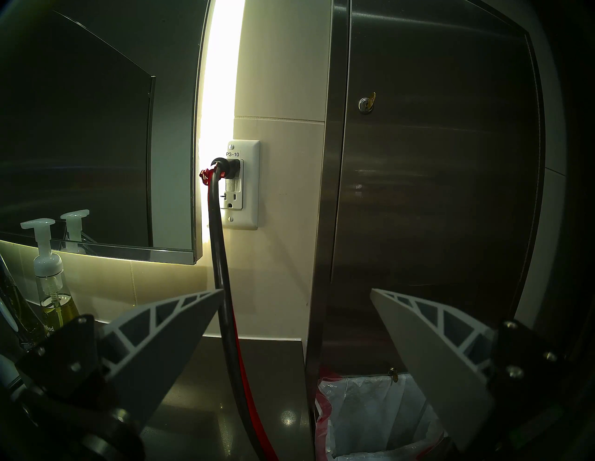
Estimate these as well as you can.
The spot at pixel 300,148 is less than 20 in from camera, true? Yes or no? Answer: yes
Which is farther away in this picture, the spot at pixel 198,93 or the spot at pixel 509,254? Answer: the spot at pixel 509,254
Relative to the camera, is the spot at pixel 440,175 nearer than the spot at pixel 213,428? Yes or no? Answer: no
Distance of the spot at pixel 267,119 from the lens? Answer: 11.6 in
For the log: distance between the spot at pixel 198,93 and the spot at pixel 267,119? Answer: 3.7 in
